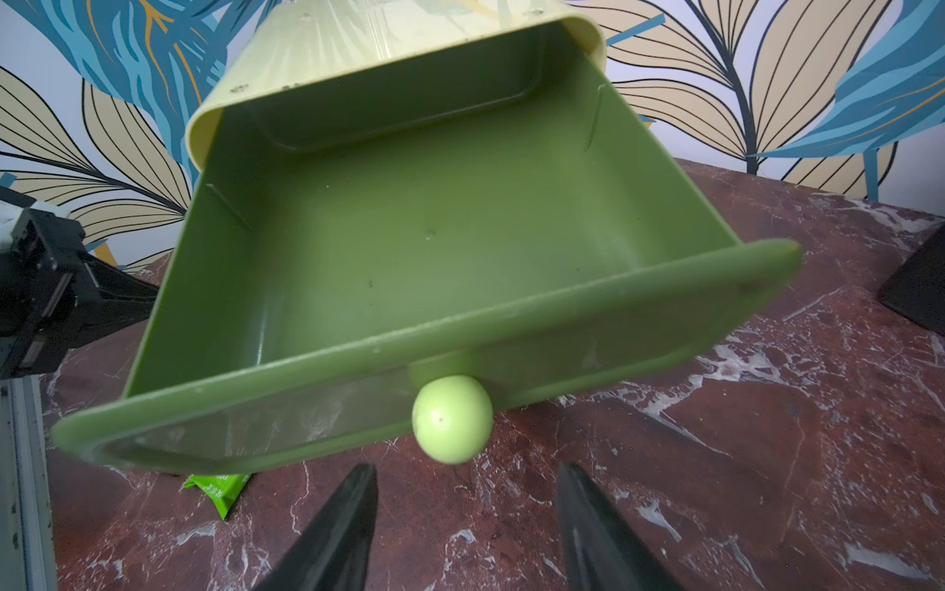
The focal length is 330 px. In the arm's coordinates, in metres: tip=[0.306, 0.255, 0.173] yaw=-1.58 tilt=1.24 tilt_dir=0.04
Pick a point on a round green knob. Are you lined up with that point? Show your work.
Round green knob: at (451, 405)
Spot straight below the gripper: (466, 480)
Offset right in the image ≈ -0.001 m
Offset up in the image ≈ 0.010 m
Image right, in the arm's axes = (cos(yaw), sin(yaw)) = (cos(-1.58), sin(-1.58)) = (-0.009, -1.000)
Image up, in the arm's axes = (-sin(yaw), cos(yaw)) = (1.000, -0.009)
Move = offset right · image right + offset up · image up = -0.001 · (-0.009, -1.000) + 0.010 · (1.000, -0.009) = (0.010, 0.001) m
Goal = tip + move = (0.306, 0.255) + (0.010, 0.001) = (0.316, 0.256) m
Distance to move = √(0.010² + 0.001²) = 0.010 m
Lined up (within 0.02 m)? 0.010 < 0.02, so yes
